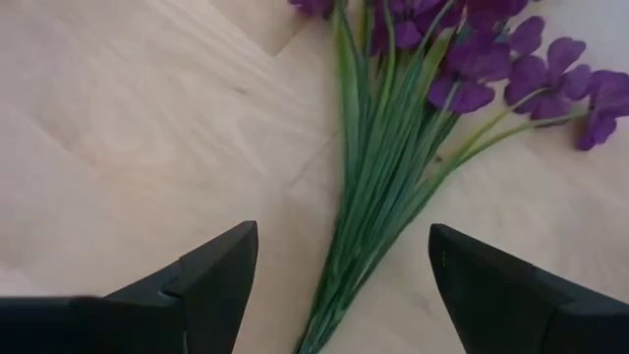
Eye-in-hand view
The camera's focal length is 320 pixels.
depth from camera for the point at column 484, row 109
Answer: 0.157 m
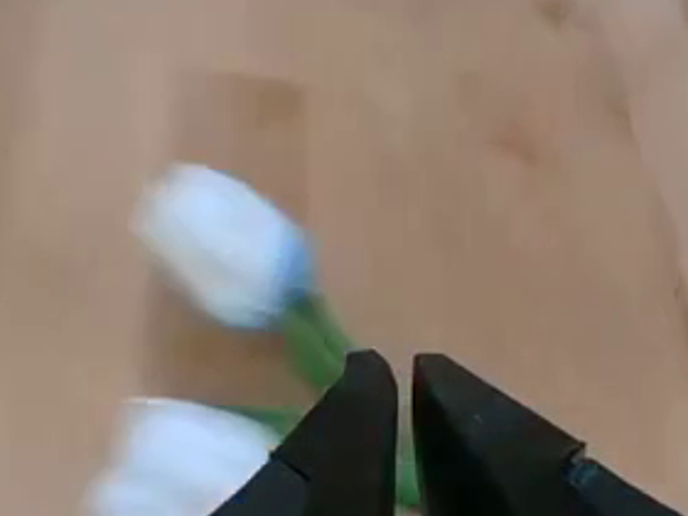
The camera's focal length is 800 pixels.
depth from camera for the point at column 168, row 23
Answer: 0.301 m
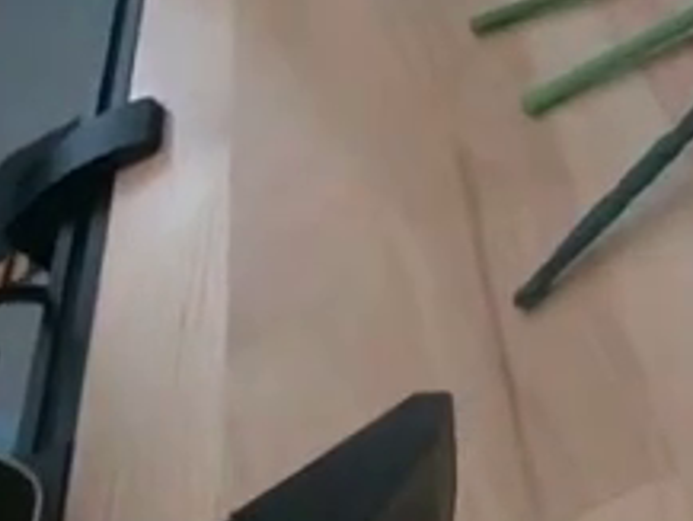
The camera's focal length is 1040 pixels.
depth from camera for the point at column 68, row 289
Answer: 0.323 m
